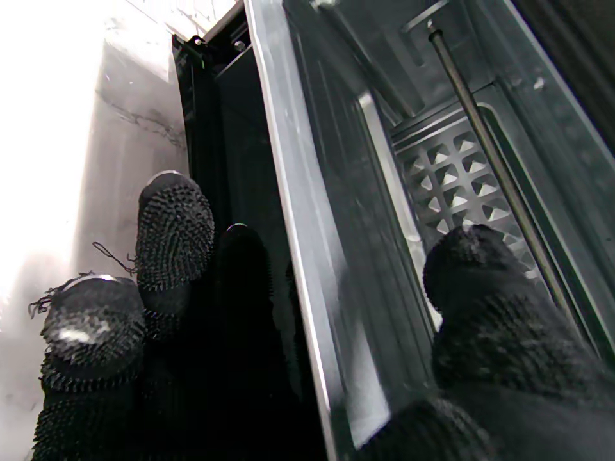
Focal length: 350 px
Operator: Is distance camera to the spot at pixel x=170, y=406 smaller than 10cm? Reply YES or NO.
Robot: YES
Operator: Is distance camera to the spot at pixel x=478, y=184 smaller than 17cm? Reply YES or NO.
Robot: NO
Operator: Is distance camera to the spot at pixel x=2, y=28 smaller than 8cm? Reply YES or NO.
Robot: NO
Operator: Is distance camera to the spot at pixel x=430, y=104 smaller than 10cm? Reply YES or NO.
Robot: NO
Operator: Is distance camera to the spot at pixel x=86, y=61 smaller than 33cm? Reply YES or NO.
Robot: YES
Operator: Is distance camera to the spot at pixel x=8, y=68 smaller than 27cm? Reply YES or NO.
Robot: YES
